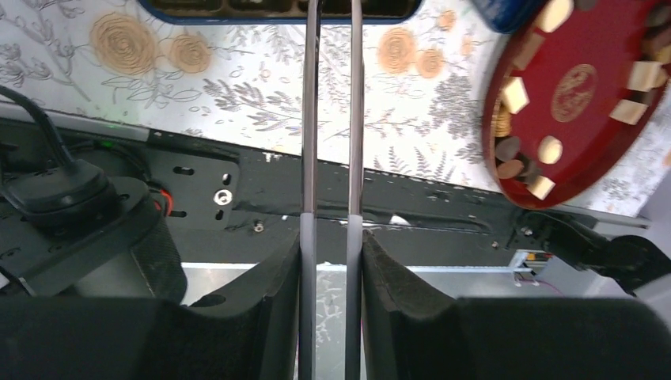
the round brown chocolate at 509,169 lateral position vs fingertips (cm; use signs: + is left): -21.0
the round brown chocolate at 509,169 along-axis offset from the gripper tips (cm): 20.5
lens-to-glossy red plate at 597,39 distance (cm): 39.0
the glossy red plate at 597,39 side relative to gripper (left/right): right
